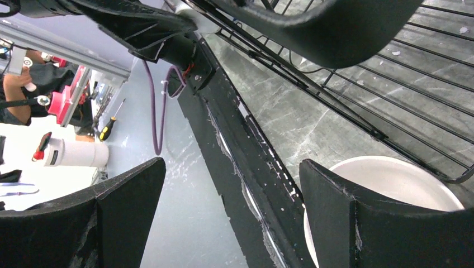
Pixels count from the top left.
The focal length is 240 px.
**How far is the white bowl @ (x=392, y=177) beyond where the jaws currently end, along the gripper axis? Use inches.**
around 0.4 inches

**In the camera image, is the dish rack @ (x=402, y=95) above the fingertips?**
yes

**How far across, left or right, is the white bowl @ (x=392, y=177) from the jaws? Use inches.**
right 4.8 inches

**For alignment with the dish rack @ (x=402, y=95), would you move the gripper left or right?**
right

